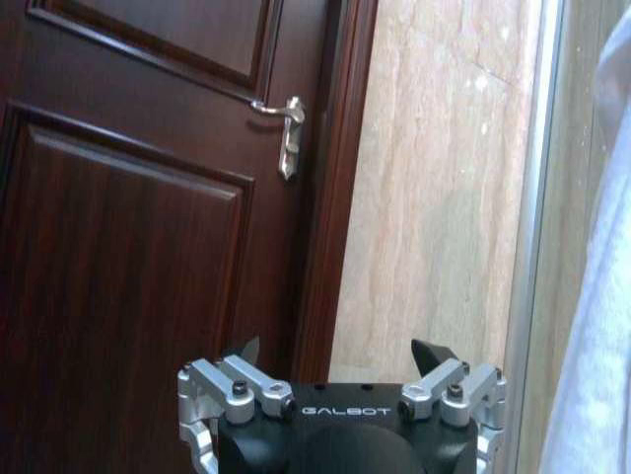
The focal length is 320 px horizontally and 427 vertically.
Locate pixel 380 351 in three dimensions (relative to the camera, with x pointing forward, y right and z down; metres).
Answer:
(0.715, 0.129, 0.182)

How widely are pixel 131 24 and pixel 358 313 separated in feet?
2.190

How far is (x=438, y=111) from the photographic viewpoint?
782 millimetres

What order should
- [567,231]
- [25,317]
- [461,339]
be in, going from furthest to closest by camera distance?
[567,231] → [461,339] → [25,317]

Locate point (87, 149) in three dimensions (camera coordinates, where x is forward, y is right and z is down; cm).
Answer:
(63.5, -47.6, -14.1)

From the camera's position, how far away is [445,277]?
2.547 feet

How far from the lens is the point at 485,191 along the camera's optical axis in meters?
0.825

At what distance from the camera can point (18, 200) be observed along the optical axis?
59.9 cm

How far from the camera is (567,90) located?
3.005ft

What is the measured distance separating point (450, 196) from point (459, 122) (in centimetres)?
14.4

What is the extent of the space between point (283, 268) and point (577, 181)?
85.6cm

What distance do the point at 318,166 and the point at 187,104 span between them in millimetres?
306

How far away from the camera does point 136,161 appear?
663 millimetres

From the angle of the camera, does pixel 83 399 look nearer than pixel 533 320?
Yes

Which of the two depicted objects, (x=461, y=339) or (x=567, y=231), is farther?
(x=567, y=231)

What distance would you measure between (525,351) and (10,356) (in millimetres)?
1123

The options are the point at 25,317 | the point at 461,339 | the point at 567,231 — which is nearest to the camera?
the point at 25,317

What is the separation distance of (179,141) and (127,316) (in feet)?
0.974

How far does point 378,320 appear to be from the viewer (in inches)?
28.14

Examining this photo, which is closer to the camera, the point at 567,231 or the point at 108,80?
the point at 108,80

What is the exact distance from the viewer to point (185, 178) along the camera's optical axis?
2.272 feet

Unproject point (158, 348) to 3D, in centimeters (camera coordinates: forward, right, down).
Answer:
(67.5, -35.1, 16.8)

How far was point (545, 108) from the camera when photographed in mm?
869
